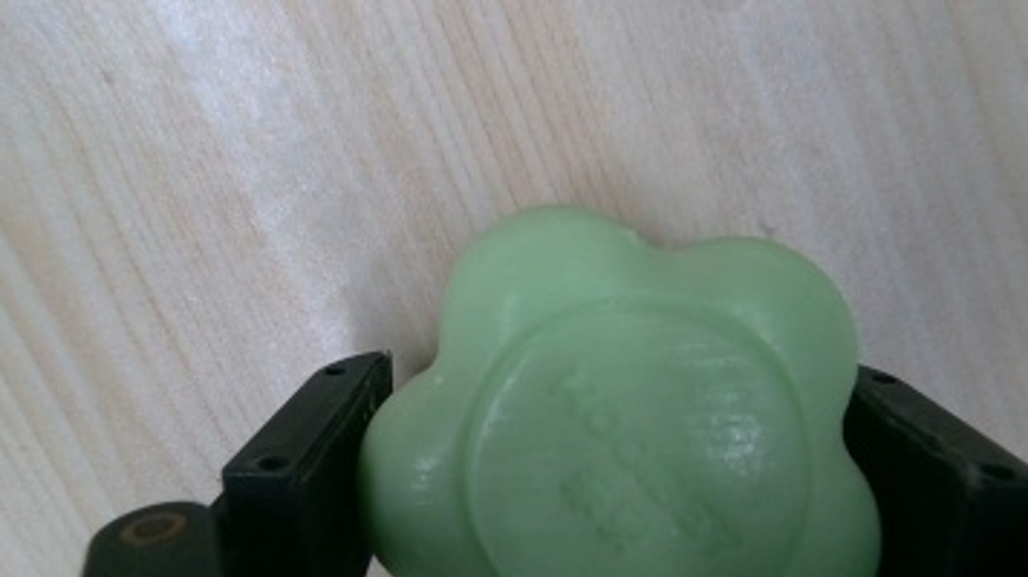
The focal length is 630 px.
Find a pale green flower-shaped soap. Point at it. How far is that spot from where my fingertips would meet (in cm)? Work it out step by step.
Where the fingertips would meet: at (585, 382), depth ≈ 11.2 cm
Pale green flower-shaped soap: at (616, 491), depth ≈ 6.4 cm
Forward = object depth - fingertip depth = 6.4 - 11.2 = -4.8 cm
Right of the fingertips ≈ -0.1 cm
Down from the fingertips ≈ 0.8 cm
Straight-line distance = sqrt(forward^2 + right^2 + down^2) = sqrt((-4.8)^2 + (-0.1)^2 + 0.8^2) = 4.9 cm
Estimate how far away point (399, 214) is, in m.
0.102
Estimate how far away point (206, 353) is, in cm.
10.8
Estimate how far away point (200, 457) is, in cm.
11.2
